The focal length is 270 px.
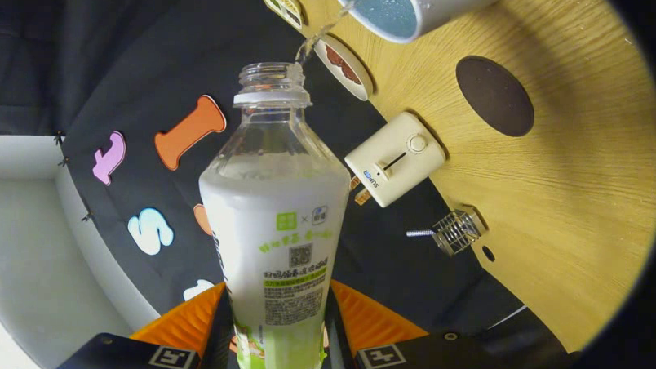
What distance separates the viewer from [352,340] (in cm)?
8.6

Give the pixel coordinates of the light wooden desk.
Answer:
(575, 138)

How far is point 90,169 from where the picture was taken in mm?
863

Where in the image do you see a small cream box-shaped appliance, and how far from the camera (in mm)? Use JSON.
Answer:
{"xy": [395, 158], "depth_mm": 379}

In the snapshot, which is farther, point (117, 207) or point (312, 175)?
point (117, 207)

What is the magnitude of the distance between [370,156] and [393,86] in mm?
138

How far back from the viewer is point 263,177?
0.267ft

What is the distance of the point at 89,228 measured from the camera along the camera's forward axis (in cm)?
122.9

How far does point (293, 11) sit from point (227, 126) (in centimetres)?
42.8

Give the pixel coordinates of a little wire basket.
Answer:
(456, 230)

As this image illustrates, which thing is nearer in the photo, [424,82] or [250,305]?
[250,305]

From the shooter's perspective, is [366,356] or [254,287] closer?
[366,356]

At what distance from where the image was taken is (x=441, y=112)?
32.2 cm

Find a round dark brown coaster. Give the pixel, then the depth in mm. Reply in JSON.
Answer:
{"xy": [494, 96], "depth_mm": 196}

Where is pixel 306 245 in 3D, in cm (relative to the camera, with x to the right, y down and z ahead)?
(-0.7, 2.4, 8.9)

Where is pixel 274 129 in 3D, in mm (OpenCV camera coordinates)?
(-19, -22, 92)

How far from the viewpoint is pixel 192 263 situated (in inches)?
32.54

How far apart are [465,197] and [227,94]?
0.689m

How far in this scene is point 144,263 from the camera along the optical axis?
2.945ft

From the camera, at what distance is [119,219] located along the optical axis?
0.878 metres

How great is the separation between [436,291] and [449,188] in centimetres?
43.1
